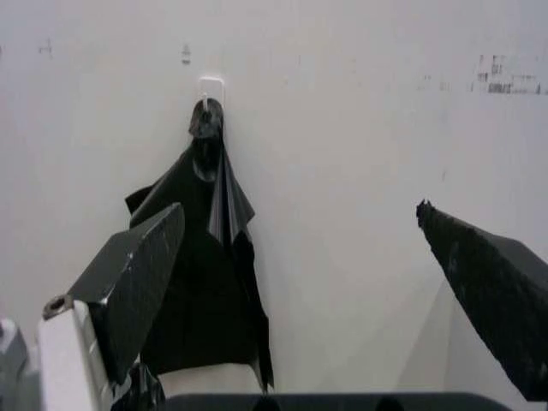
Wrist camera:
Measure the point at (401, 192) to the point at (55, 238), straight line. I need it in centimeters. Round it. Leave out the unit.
71
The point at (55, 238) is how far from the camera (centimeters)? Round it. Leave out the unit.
59
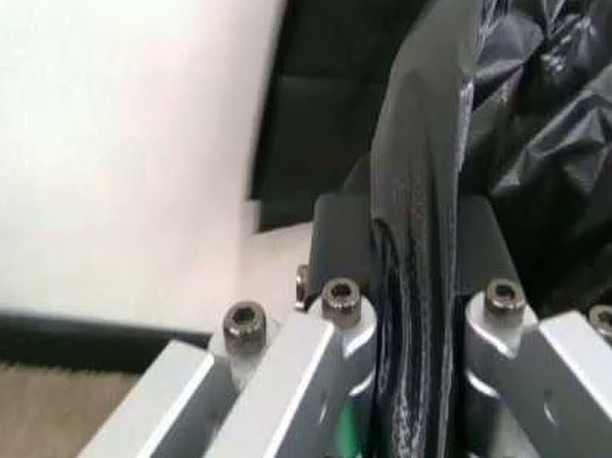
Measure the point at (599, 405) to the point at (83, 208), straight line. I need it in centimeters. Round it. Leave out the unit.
45
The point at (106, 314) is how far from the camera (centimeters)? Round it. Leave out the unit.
50
